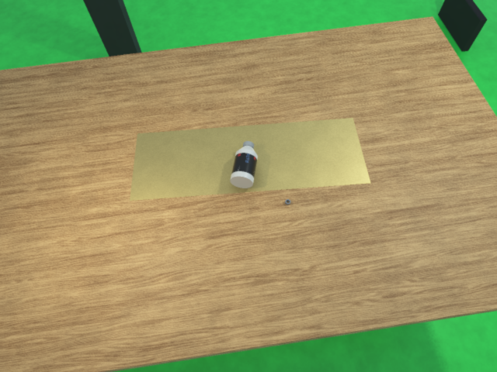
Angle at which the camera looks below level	60 degrees
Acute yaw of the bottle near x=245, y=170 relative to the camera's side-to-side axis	81 degrees
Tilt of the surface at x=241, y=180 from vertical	1 degree
